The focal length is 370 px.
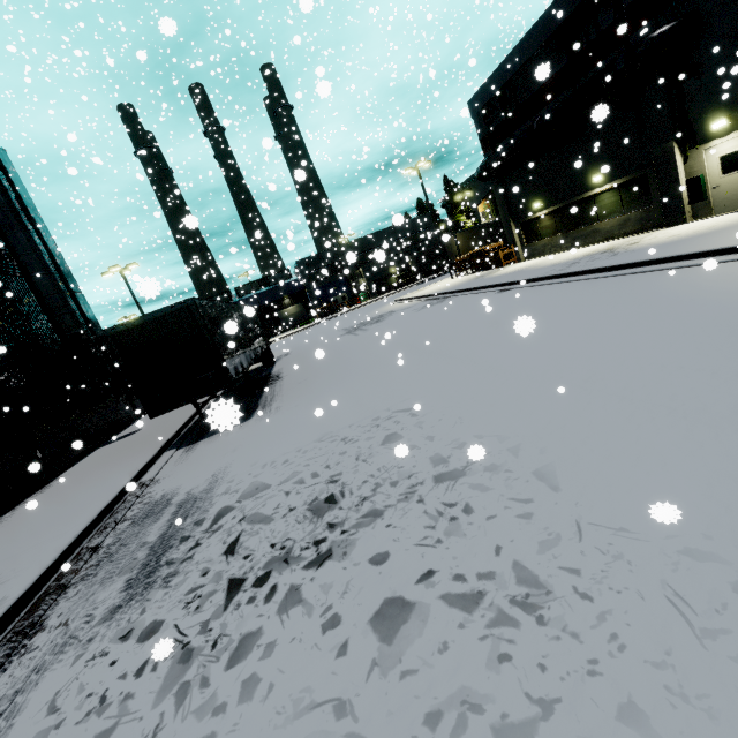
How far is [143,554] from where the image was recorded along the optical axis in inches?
222

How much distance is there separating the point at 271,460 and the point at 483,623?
216 inches

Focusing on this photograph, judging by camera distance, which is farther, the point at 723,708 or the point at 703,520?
the point at 703,520

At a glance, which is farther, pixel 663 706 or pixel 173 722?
pixel 173 722

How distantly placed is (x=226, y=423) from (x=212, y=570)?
166 inches

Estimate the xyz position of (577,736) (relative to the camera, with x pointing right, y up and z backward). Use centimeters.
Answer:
(108, -190, -191)

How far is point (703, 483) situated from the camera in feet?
10.1

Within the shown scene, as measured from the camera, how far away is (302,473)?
6.28 meters

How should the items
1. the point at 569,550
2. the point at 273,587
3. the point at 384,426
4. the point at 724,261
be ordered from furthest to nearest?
the point at 724,261 > the point at 384,426 > the point at 273,587 > the point at 569,550

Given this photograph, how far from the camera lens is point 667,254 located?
1045 cm

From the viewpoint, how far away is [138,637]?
3.89m

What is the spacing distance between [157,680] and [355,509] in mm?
2406

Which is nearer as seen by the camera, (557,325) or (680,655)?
(680,655)

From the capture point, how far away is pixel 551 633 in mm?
2426

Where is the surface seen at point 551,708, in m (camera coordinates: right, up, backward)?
(1.02, -1.90, -2.06)

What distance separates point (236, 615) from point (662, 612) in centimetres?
354

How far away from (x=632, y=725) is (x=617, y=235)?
21787 mm

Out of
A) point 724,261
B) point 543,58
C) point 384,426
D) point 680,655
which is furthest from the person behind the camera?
point 543,58

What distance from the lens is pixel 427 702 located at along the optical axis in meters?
2.32

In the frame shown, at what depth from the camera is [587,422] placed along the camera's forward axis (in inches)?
180

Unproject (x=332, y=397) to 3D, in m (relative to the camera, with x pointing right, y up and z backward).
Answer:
(-1.02, -0.79, -10.38)

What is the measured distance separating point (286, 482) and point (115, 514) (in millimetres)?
4173

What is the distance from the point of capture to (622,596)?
8.13ft
